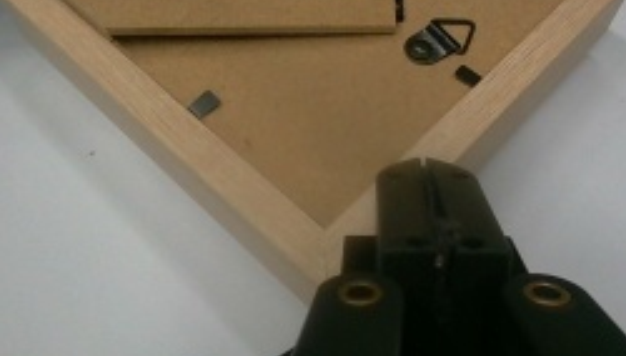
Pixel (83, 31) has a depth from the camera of 4.8 inches.
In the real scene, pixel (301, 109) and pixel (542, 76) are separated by 2.1 inches, point to point.
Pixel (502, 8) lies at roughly 5.3 inches from the camera.
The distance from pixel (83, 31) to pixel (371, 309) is 3.6 inches.
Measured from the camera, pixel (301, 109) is 4.6 inches away.
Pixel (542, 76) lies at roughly 4.6 inches from the camera.
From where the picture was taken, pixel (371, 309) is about 2.6 inches away.
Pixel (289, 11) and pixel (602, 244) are 3.9 inches apart.
